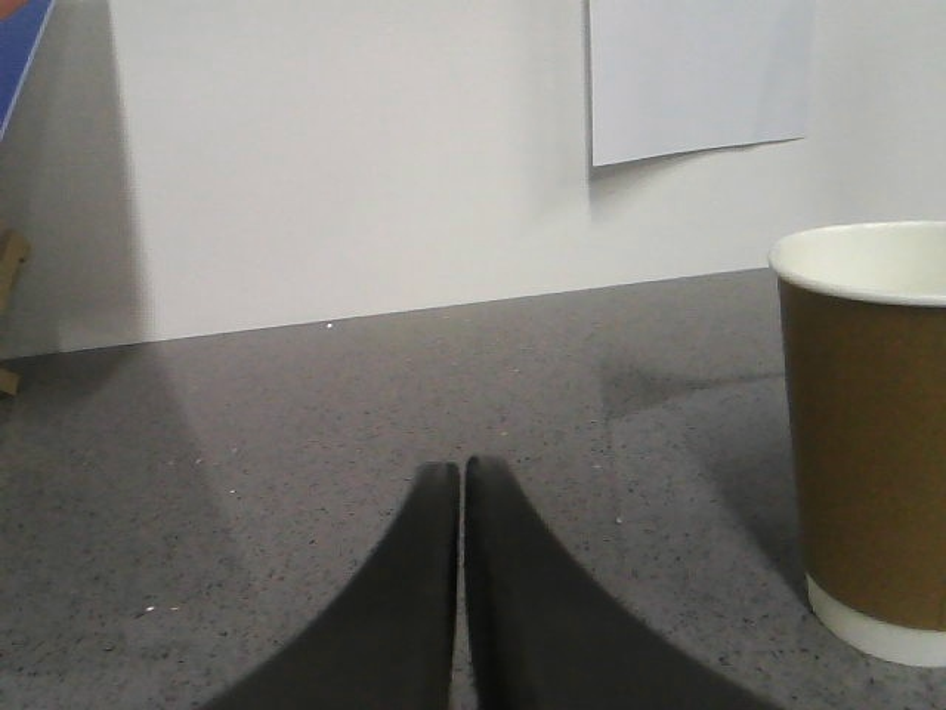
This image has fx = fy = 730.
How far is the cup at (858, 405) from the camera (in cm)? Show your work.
Actual size ≈ 14.3 cm
Edges: (858, 225), (858, 647)
Apparent size = 647 - 225 = 422 px
Depth = focal length · actual size / apparent size = 730 · 14.3 / 422 = 24.7 cm
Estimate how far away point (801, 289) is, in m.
0.220
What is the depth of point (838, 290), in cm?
20.8
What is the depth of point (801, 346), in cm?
23.1
